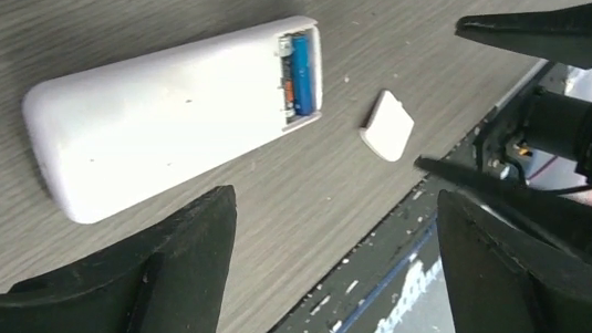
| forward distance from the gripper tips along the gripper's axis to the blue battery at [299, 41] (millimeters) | 103 |
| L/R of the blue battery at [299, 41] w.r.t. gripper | left |
